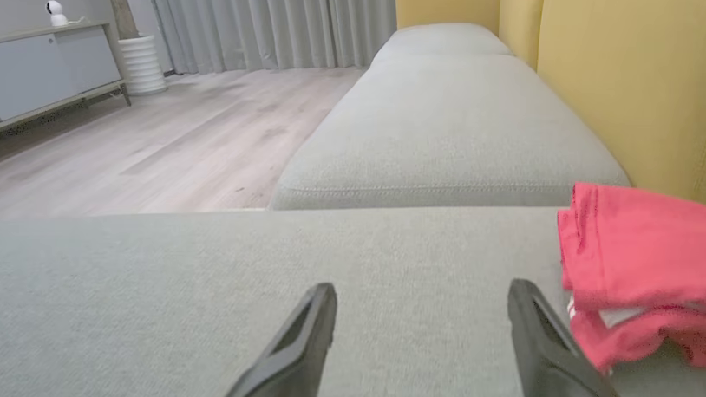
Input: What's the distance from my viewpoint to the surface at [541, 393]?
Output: approximately 7.5 cm
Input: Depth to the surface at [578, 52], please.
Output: approximately 95.8 cm
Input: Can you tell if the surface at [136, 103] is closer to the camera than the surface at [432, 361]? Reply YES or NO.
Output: NO
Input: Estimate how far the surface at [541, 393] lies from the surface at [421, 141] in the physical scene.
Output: approximately 63.7 cm
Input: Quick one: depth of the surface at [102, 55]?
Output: approximately 287.8 cm
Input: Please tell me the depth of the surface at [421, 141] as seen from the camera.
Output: approximately 69.5 cm
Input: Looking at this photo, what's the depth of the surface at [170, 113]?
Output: approximately 274.9 cm
